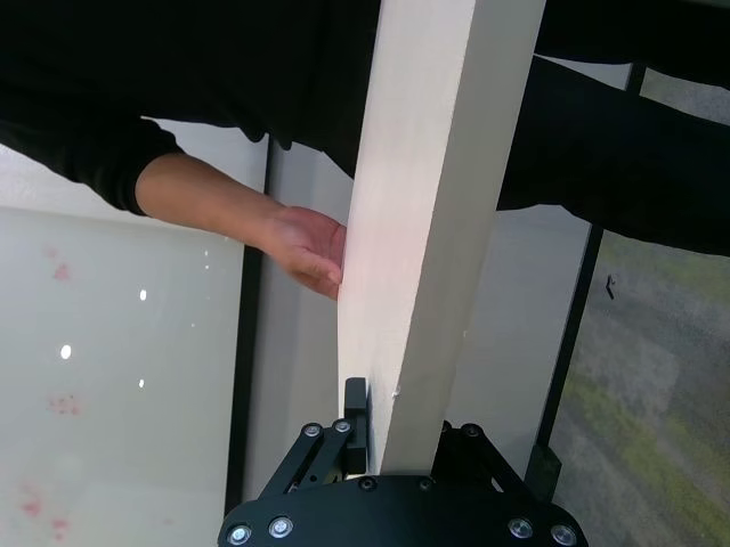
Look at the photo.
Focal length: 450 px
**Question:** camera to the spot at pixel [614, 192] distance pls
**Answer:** 569 mm

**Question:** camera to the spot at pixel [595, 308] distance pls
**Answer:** 1298 mm

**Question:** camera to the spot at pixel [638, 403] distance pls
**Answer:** 1089 mm

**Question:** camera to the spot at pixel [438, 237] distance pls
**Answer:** 110 mm

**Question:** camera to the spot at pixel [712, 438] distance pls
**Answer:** 882 mm

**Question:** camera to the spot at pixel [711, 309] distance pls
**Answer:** 916 mm

